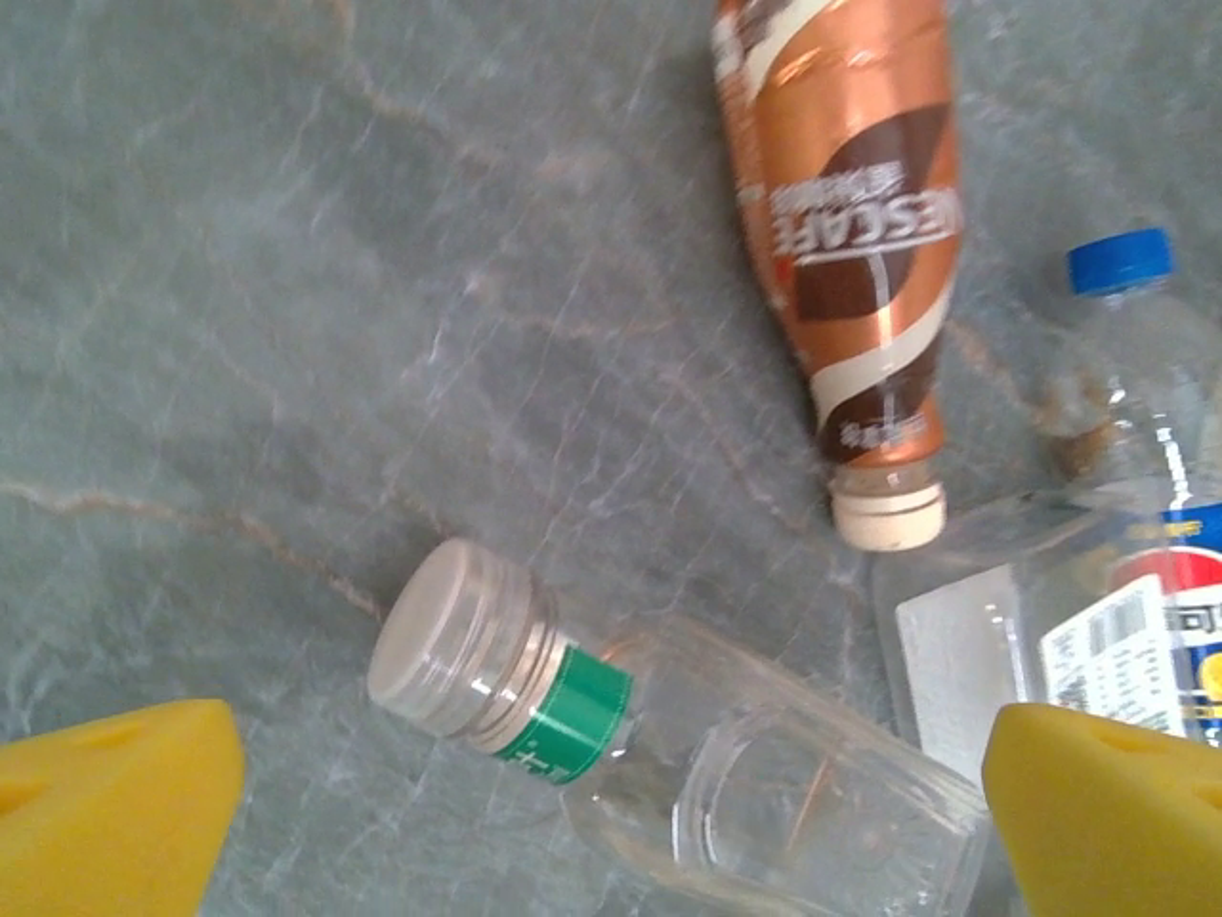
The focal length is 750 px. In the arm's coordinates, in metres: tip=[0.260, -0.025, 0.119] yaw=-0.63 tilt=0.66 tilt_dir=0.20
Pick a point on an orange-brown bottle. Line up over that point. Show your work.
Orange-brown bottle: pixel (837, 94)
Where the gripper would land: (468, 639)
Offset right in the image ≈ 0.091 m
Offset up in the image ≈ 0.125 m
Image right, in the arm's axes = (cos(yaw), sin(yaw)) = (cos(-0.63), sin(-0.63)) = (0.808, -0.589)
Image up, in the arm's axes = (-sin(yaw), cos(yaw)) = (0.589, 0.808)
Move = offset right × image right + offset up × image up = 0.091 × (0.808, -0.589) + 0.125 × (0.589, 0.808) = (0.147, 0.047) m
Goal = tip + move = (0.260, -0.025) + (0.147, 0.047) = (0.407, 0.022) m
Distance to move = √(0.147² + 0.047²) = 0.154 m
Lined up before the move (within 0.02 m)? 0.154 ≥ 0.02, so no
